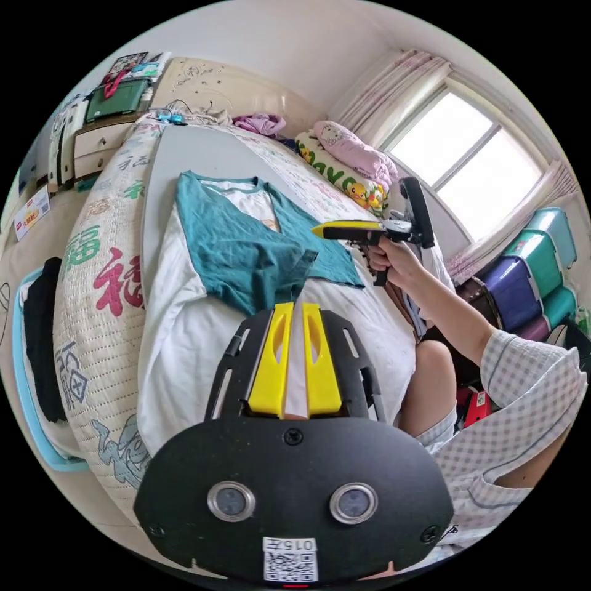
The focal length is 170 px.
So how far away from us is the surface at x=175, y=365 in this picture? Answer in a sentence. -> The distance from the camera to the surface at x=175, y=365 is 7.0 in.
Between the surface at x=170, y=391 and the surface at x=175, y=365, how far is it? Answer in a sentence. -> The segment joining the surface at x=175, y=365 and the surface at x=170, y=391 has a length of 1.4 in.
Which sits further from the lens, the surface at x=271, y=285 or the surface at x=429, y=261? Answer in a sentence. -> Of the pair the surface at x=429, y=261 and the surface at x=271, y=285, the one farther out is the surface at x=429, y=261.
